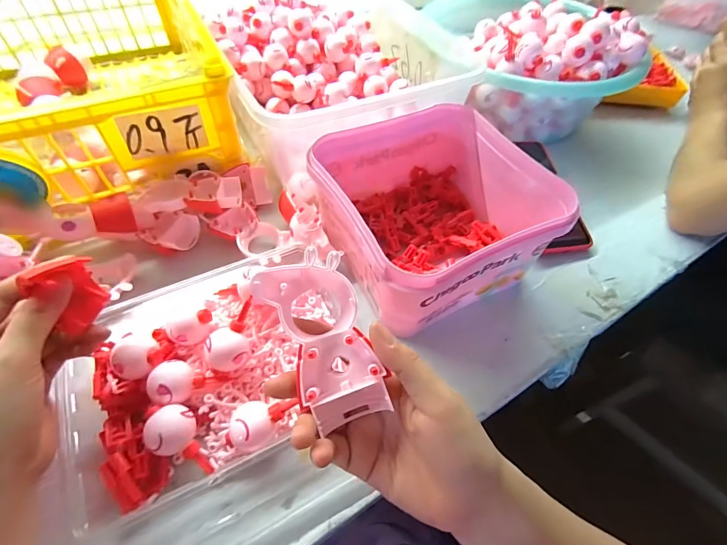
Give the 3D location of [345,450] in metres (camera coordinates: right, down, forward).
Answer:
(-0.011, 0.106, 0.223)

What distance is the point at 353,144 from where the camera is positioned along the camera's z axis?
386 mm

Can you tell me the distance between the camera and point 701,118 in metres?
0.554

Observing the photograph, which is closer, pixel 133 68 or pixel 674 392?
pixel 133 68

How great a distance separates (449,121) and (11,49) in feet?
2.321

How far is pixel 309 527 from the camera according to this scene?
0.265 m

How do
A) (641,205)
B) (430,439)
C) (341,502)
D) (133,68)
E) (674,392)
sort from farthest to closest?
(674,392)
(133,68)
(641,205)
(341,502)
(430,439)

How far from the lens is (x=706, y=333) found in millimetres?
672

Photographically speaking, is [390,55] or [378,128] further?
[390,55]

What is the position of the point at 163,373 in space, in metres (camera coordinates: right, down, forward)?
(-0.154, 0.077, 0.287)

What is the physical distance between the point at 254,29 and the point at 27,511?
1.956 feet

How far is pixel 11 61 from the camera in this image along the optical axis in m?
0.605

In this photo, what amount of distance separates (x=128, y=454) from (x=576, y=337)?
1.307ft

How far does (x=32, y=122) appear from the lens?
32.6 centimetres

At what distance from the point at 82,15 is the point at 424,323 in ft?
2.424

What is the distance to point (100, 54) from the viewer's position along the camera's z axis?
0.643m

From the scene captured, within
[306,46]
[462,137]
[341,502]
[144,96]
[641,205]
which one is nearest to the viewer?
[341,502]

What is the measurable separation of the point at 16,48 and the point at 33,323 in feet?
2.121

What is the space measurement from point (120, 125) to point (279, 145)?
0.153m

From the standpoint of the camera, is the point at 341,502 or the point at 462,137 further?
the point at 462,137

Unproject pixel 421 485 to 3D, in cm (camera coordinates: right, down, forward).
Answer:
(3.4, 12.3, 21.5)

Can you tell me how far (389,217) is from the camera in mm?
422

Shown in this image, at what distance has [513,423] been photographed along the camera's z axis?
101.2cm
